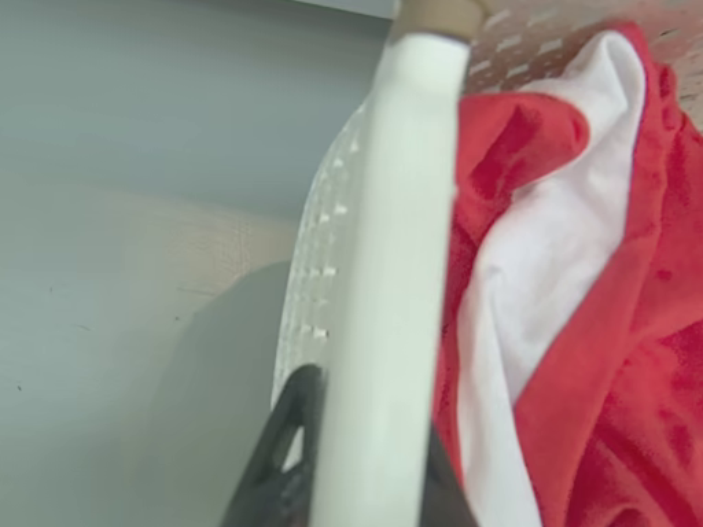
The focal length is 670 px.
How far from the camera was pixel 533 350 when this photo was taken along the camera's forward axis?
0.15 m

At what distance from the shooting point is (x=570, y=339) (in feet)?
0.48

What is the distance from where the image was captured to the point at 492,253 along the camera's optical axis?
5.67 inches

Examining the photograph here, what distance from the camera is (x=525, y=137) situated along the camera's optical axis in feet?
0.48

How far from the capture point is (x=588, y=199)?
6.13 inches

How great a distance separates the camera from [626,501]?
0.446 ft

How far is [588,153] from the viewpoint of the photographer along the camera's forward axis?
0.16 m

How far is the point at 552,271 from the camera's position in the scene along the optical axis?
150 mm

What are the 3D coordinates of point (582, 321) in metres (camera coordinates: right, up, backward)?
(0.051, -0.013, -0.147)

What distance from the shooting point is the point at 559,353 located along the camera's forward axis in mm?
144
